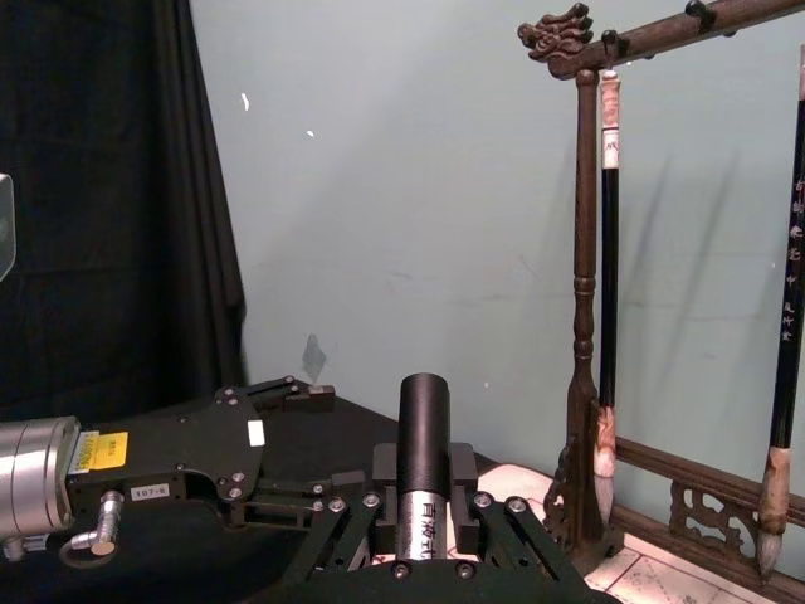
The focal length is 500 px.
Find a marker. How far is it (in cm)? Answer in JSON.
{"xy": [425, 439], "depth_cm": 15.2}
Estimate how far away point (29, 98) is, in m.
0.706
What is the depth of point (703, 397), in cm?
35.8
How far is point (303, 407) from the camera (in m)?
0.329
